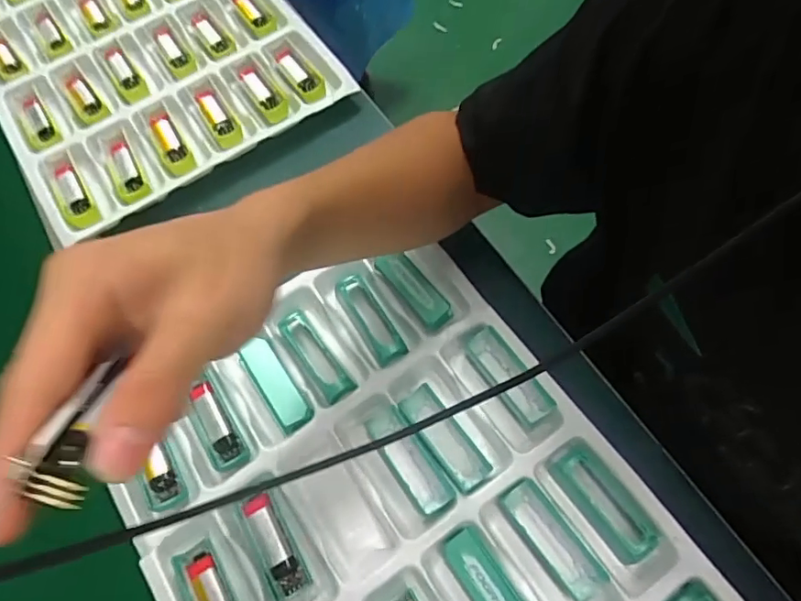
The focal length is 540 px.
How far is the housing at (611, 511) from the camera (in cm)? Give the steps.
Opposite edges: (564, 453), (647, 554)
Real span ≈ 9.2 cm
Span in pixels = √((647 − 564)² + (554 − 453)²) = 131 px
Distance from the camera = focal length × real span / span in pixels = 540 × 9.2 / 131 = 37.9 cm
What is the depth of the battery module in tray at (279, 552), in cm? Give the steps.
Opposite edges: (256, 495), (295, 593)
Real span ≈ 7.6 cm
Span in pixels = √((295 − 256)² + (593 − 495)²) = 105 px
Distance from the camera = focal length × real span / span in pixels = 540 × 7.6 / 105 = 39.1 cm
